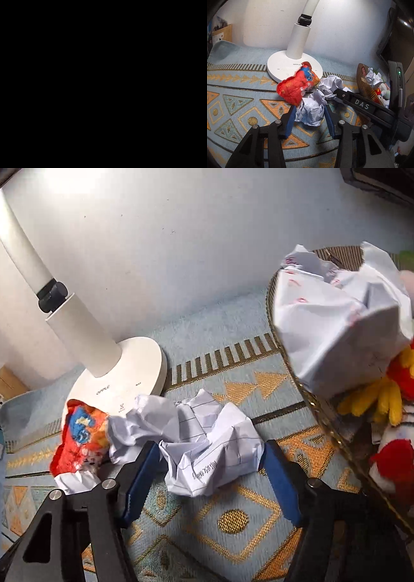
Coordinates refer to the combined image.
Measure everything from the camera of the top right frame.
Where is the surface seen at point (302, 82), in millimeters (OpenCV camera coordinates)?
(-12, -6, 139)

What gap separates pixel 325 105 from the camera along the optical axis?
0.378 feet

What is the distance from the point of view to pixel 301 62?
220 mm

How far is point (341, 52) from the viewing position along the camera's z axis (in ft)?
1.06

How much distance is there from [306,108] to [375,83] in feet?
0.57

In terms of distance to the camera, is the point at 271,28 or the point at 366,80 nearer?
the point at 366,80

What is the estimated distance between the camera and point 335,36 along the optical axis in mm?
263

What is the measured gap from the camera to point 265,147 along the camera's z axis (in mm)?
79

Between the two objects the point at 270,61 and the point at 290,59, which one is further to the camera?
the point at 290,59

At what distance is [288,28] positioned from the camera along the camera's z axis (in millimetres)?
215

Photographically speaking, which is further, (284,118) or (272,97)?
(272,97)

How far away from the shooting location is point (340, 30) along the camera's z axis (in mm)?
240

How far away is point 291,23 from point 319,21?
9.8 cm

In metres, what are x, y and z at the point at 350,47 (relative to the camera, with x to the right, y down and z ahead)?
(0.189, -0.184, 0.304)

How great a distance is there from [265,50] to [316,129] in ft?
0.95

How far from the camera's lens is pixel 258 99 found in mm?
127

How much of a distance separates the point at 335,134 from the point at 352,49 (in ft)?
1.26
